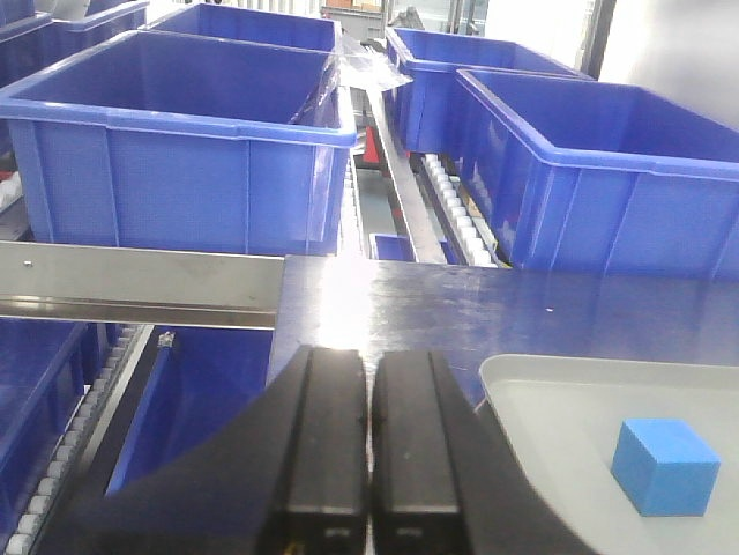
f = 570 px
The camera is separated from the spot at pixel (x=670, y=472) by 29.7cm.
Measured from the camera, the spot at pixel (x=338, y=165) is 59.4cm away.
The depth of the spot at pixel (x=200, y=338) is 121.9cm.
